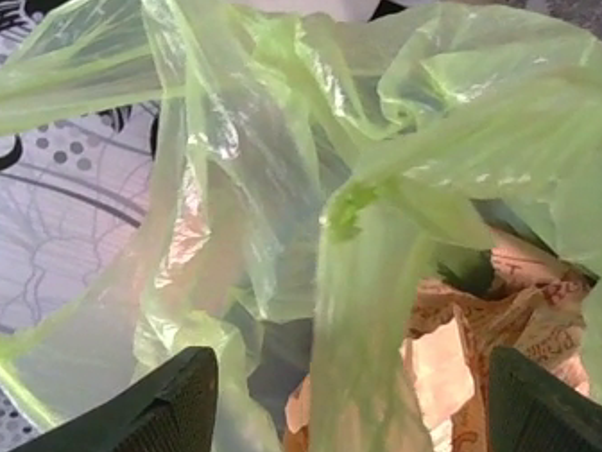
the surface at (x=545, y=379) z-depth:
11.4 cm
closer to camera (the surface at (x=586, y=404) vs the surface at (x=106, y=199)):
the surface at (x=586, y=404)
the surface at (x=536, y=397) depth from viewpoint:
10.4 cm
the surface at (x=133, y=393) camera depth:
11.5 cm
